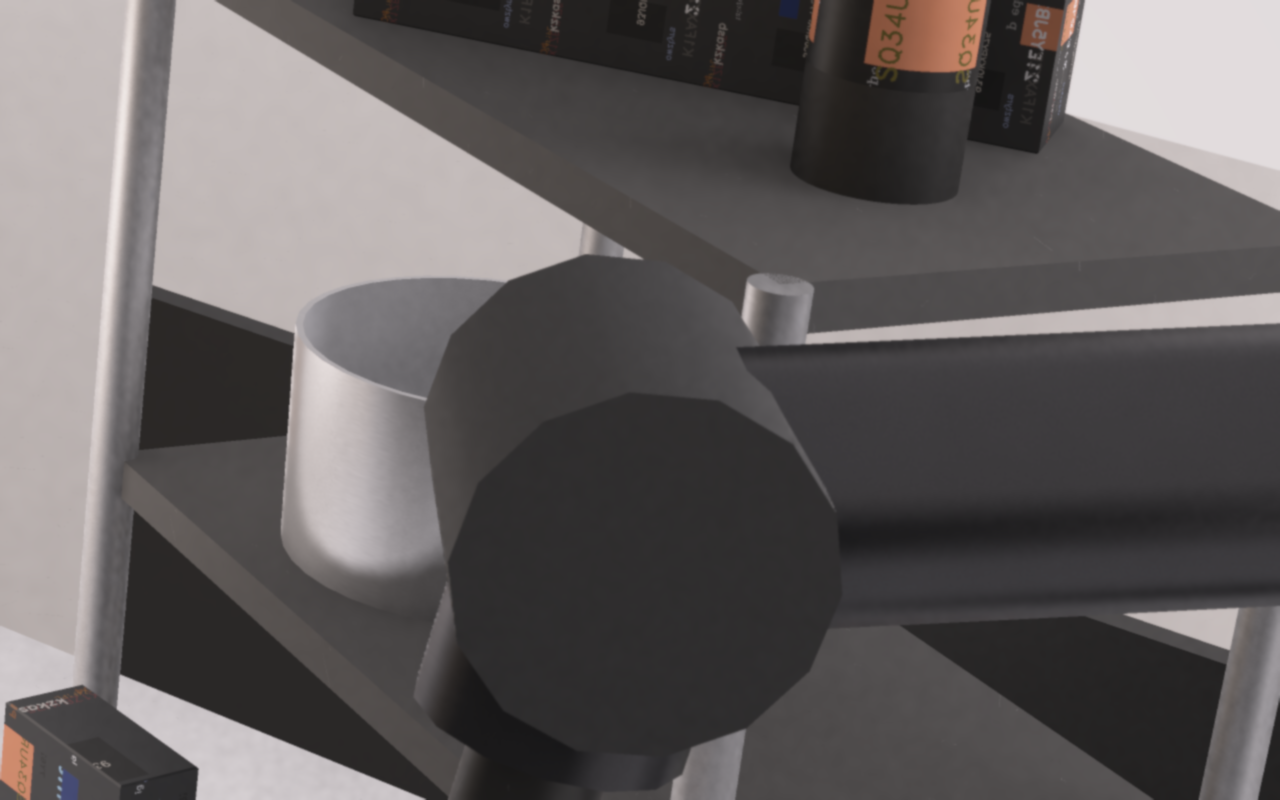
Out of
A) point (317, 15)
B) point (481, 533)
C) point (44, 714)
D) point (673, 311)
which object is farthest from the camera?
point (44, 714)

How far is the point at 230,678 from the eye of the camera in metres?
2.20

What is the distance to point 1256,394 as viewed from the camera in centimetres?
89.2

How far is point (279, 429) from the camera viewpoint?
83.67 inches

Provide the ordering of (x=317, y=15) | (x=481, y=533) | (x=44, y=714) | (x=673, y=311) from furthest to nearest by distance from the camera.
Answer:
(x=44, y=714) → (x=317, y=15) → (x=673, y=311) → (x=481, y=533)

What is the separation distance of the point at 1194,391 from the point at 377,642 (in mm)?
521

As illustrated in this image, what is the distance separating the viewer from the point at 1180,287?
114.6cm

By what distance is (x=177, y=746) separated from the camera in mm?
1799

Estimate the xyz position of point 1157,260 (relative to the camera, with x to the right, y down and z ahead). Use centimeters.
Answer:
(17.6, -4.7, 113.6)

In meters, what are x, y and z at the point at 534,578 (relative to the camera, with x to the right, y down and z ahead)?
(-0.027, 0.046, 0.859)

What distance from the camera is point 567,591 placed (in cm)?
86.1

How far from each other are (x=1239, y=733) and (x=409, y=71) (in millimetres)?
393

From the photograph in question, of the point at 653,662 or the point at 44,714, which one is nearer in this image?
the point at 653,662

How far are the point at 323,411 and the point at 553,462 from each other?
527 mm

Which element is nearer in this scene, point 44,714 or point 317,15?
point 317,15

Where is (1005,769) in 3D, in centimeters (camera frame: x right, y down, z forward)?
(14.2, 14.4, 130.2)

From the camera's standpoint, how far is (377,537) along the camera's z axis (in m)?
1.36

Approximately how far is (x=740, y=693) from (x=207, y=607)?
1352 millimetres

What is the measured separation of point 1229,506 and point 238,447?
2.339 feet

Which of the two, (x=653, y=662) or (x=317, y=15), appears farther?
(x=317, y=15)

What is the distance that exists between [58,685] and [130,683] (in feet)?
0.13

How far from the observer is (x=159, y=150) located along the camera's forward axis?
1437mm

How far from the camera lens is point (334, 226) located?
4.95 m
